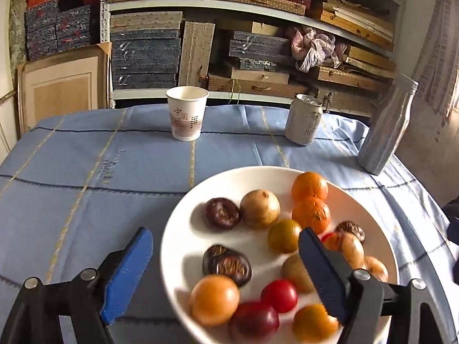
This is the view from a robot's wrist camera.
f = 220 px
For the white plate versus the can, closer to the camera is the white plate.
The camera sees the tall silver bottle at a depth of 31.7 centimeters.
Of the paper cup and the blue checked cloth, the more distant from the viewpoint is the paper cup.
